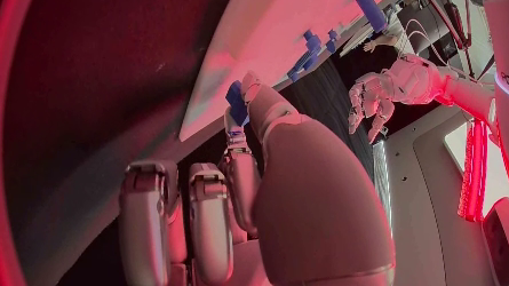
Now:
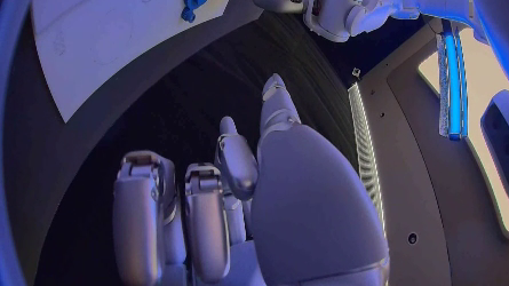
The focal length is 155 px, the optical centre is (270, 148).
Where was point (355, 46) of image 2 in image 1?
hidden
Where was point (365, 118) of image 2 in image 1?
[387, 178]
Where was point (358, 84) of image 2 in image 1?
[384, 142]
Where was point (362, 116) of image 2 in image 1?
[384, 175]
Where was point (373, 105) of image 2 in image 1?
[396, 168]
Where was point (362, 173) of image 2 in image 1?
hidden
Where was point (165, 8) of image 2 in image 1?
[279, 73]
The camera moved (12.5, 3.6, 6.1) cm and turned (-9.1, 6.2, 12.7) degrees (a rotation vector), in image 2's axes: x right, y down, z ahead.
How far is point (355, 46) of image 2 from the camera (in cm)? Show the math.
Match in image 1: hidden, so can't triangulate
Estimated depth: about 214.0 cm
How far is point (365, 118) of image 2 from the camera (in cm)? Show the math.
Match in image 1: (387, 178)
Lens distortion: too large to triangulate
Estimated depth: about 196.3 cm
